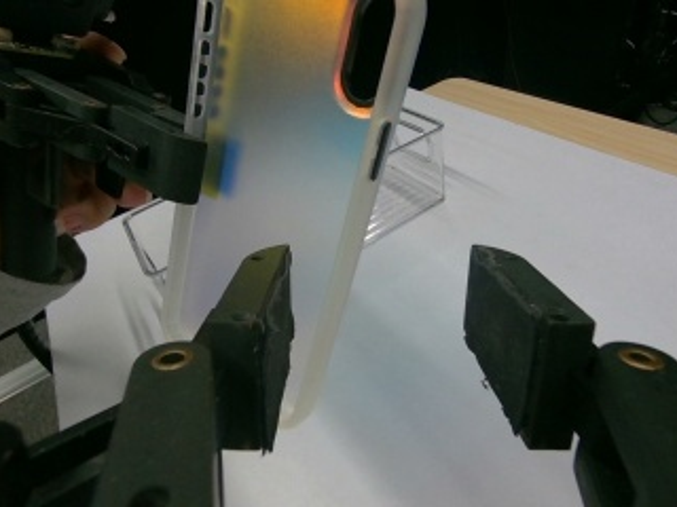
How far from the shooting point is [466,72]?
1.49 m

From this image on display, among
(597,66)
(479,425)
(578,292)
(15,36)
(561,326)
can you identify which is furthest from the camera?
(597,66)

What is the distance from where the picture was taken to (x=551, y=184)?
0.40m

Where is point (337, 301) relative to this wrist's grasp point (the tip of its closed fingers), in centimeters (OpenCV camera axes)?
(-1.0, 0.8, 2.7)

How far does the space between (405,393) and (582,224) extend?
20.1 cm

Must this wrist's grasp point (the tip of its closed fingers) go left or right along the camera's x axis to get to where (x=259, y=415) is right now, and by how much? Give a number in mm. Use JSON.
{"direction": "left", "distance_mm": 22}

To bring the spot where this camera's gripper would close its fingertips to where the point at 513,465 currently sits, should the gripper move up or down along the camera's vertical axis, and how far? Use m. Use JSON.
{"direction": "down", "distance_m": 0.103}

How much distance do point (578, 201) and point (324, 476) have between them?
29.3 cm

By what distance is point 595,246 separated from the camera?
33.6 cm

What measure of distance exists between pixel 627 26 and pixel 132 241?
1710 millimetres

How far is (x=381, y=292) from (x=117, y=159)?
228mm

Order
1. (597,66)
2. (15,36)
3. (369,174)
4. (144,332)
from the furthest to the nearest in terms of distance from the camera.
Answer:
1. (597,66)
2. (144,332)
3. (15,36)
4. (369,174)

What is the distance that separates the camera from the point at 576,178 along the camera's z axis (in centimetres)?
40.3

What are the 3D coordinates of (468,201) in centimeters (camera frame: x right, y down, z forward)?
(11.6, -4.6, 40.9)

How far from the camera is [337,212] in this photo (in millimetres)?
132

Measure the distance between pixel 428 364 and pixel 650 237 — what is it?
194 mm

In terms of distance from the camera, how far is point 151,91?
20.3 cm

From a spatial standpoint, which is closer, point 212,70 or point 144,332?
point 212,70

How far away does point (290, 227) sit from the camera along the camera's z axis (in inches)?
5.67

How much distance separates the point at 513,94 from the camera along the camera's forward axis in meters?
0.59

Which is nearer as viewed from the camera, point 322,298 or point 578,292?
point 322,298

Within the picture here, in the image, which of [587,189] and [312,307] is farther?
[587,189]

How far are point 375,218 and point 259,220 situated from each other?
0.27 m

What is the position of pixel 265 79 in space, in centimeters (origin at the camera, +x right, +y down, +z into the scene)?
(-2.2, -5.3, 13.8)

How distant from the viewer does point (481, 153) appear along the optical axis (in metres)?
0.47

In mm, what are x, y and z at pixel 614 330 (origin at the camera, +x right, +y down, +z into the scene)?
(170, 48, 281)

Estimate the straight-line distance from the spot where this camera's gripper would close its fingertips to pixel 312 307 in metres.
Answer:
0.04
